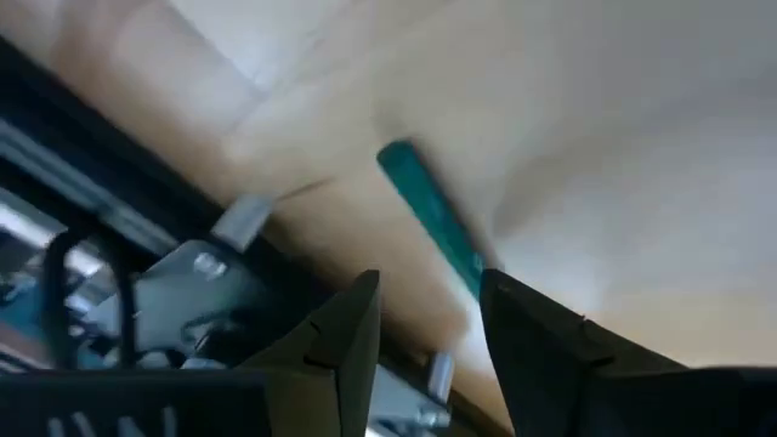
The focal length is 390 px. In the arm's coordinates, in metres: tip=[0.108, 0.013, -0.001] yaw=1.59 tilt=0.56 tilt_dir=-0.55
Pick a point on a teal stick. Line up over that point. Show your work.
Teal stick: pixel (425, 219)
Spot straight below the gripper: (437, 262)
Gap right in the image ≈ -0.004 m
Gap up in the image ≈ 0.022 m
Image right, in the arm's axes = (cos(yaw), sin(yaw)) = (cos(1.59), sin(1.59)) = (-0.019, 1.000)
Image up, in the arm's axes = (-sin(yaw), cos(yaw)) = (-1.000, -0.019)
Move = gap right * image right + gap up * image up = -0.004 * (-0.019, 1.000) + 0.022 * (-1.000, -0.019) = (-0.022, -0.004) m
Goal = tip + move = (0.108, 0.013) + (-0.022, -0.004) = (0.086, 0.009) m
Distance to move = sqrt((-0.022)^2 + (-0.004)^2) = 0.022 m
Lined up already (within 0.02 m)? 0.022 >= 0.02, so no
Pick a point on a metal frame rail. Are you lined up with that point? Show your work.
Metal frame rail: pixel (183, 279)
Spot straight below the gripper: (437, 262)
Gap right in the image ≈ -0.081 m
Gap up in the image ≈ -0.017 m
Image right, in the arm's axes = (cos(yaw), sin(yaw)) = (cos(1.59), sin(1.59)) = (-0.019, 1.000)
Image up, in the arm's axes = (-sin(yaw), cos(yaw)) = (-1.000, -0.019)
Move = gap right * image right + gap up * image up = -0.081 * (-0.019, 1.000) + (-0.017) * (-1.000, -0.019) = (0.019, -0.081) m
Goal = tip + move = (0.108, 0.013) + (0.019, -0.081) = (0.127, -0.068) m
Distance to move = sqrt(0.019^2 + (-0.081)^2) = 0.083 m
Lined up (within 0.02 m)? 0.083 >= 0.02, so no
